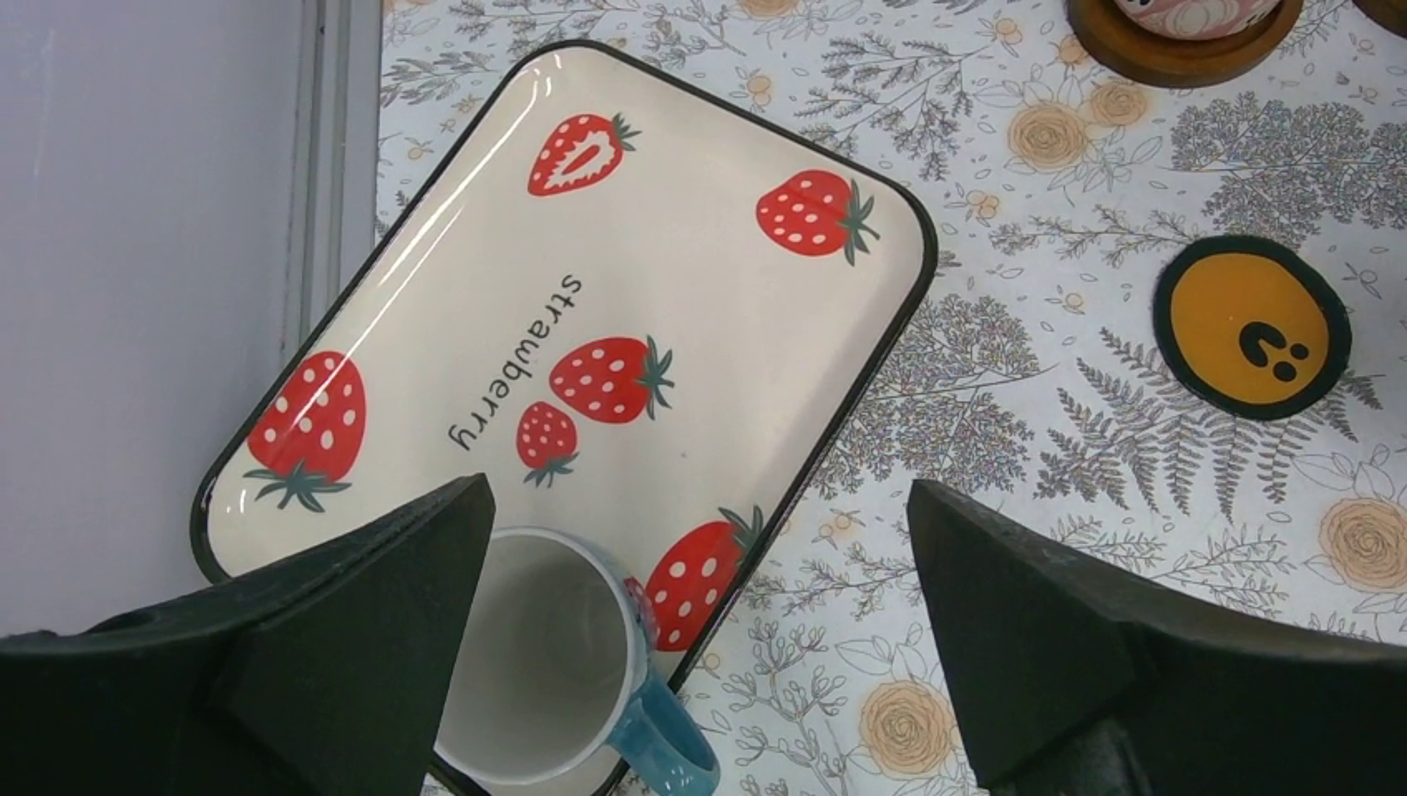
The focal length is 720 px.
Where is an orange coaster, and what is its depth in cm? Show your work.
Position in the image: (1253, 332)
Edge pixels: (1178, 256), (1319, 396)
Size in the image = √((1319 − 1178)² + (396 − 256)²) = 199 px
Physical size ≈ 8.8 cm
Depth = focal length × physical size / size in the image = 720 × 8.8 / 199 = 31.8 cm
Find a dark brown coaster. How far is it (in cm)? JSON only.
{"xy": [1165, 62], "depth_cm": 36.1}
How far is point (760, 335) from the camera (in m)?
0.362
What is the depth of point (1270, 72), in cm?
36.3
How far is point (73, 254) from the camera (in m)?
0.324
